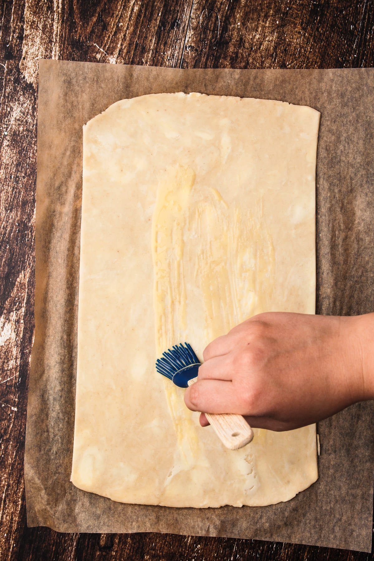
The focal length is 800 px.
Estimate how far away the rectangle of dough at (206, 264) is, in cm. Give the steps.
Edge pixels: (196, 92), (193, 506)
Physical span ~ 33.4 cm
Span in the image = sqrt((196 - 193)**2 + (506 - 92)**2) = 414 px
Depth = focal length * physical span / span in the image = 800 * 33.4 / 414 = 64.5 cm
